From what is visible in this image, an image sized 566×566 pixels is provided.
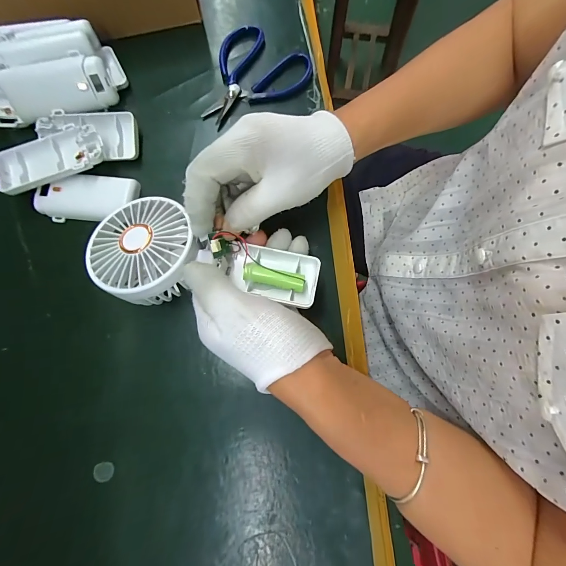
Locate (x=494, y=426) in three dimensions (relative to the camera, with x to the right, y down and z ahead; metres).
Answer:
(0.152, 0.103, 0.216)

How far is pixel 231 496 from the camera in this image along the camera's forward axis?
24.3 centimetres

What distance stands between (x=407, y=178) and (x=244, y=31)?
25.3 centimetres

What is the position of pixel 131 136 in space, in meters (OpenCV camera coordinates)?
(-0.148, -0.143, 0.292)

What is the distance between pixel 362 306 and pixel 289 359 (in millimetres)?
263

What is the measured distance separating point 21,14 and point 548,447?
0.556m

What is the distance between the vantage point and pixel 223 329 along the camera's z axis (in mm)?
192

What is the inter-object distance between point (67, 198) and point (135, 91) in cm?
13.7

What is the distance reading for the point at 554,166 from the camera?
181 millimetres

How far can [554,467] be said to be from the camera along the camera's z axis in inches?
6.96

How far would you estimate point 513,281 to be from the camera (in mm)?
195

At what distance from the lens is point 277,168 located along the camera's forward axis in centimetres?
21.3

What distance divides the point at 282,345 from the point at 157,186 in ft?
0.728

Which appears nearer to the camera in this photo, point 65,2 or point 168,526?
point 168,526

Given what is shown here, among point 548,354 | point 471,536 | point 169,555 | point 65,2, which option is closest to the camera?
point 548,354

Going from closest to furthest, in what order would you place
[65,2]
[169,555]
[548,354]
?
1. [548,354]
2. [169,555]
3. [65,2]

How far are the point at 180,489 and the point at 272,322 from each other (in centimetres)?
17.0

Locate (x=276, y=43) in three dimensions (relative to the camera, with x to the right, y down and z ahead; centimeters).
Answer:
(-0.8, -26.2, 32.7)

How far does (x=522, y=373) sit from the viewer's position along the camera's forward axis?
18.1 cm

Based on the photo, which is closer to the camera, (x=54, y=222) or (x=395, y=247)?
(x=54, y=222)

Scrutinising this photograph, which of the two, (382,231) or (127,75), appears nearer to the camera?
(127,75)

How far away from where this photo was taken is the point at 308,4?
335 millimetres

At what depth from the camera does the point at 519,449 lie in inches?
7.74
